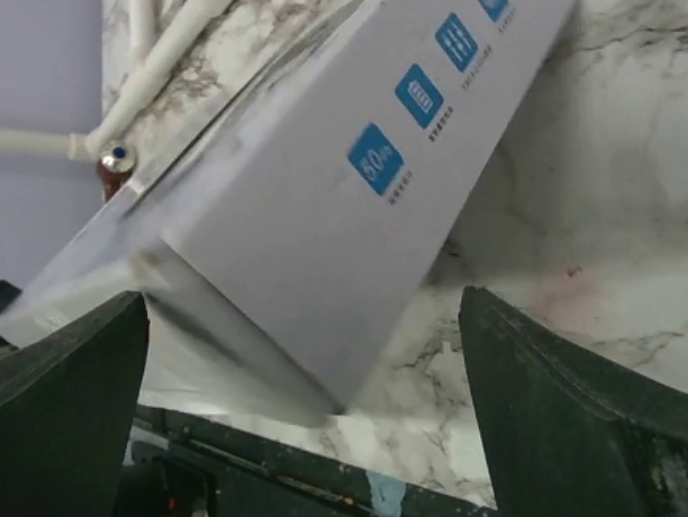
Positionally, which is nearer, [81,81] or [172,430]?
[172,430]

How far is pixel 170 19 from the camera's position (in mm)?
623

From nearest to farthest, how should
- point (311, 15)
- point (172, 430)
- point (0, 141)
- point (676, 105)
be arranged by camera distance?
point (676, 105) → point (311, 15) → point (172, 430) → point (0, 141)

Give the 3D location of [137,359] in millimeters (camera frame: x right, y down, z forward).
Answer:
(-45, 22, 136)

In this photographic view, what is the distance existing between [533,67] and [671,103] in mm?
55

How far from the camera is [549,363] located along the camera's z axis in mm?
96

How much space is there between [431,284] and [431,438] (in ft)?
0.259

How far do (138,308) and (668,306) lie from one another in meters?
0.188

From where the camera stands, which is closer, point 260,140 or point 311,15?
point 260,140

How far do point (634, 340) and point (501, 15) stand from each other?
13.1 cm

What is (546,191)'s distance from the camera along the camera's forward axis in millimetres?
269

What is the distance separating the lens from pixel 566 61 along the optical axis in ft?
0.853

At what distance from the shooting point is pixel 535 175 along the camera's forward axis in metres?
0.274

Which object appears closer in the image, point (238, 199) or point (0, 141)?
point (238, 199)

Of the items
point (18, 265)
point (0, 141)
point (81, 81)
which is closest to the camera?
point (0, 141)

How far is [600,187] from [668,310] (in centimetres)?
5.3

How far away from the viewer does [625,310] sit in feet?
0.794

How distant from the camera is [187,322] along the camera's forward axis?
145 millimetres

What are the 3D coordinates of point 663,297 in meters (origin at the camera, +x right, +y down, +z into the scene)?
(0.117, 0.014, 0.230)

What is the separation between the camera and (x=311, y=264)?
0.477 ft

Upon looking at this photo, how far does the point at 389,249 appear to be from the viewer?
16.1 cm

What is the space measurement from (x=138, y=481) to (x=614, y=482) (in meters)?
0.583

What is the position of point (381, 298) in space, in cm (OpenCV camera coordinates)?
(0.9, 1.0, 15.6)
